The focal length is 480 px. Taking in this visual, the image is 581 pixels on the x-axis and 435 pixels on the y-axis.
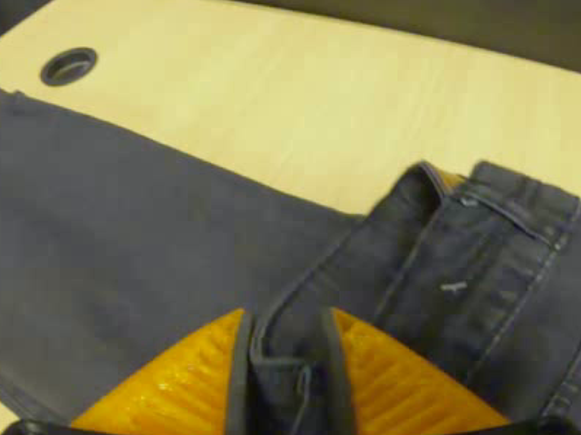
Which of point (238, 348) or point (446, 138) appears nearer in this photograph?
point (238, 348)

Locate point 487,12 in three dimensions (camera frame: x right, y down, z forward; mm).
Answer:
(154, -171, 302)

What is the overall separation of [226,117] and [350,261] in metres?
0.166

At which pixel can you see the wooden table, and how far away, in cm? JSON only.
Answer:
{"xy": [369, 102], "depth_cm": 31.1}

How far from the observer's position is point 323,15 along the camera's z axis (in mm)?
378

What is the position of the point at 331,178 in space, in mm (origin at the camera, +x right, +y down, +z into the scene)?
(24, -26, 278)

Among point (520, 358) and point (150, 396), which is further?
point (520, 358)

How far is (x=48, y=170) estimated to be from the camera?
0.873 ft

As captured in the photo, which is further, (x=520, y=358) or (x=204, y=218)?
(x=204, y=218)

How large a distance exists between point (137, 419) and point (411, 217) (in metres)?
0.157

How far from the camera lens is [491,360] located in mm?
161

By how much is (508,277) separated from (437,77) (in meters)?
0.203

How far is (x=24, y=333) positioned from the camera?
0.204 metres

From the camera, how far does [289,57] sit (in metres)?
0.346

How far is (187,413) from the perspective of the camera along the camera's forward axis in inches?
3.55

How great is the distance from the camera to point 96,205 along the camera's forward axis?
0.819 ft

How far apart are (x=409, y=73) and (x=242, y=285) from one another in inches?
8.65

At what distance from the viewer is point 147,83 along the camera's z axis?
13.40 inches

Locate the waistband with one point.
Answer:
(281,386)
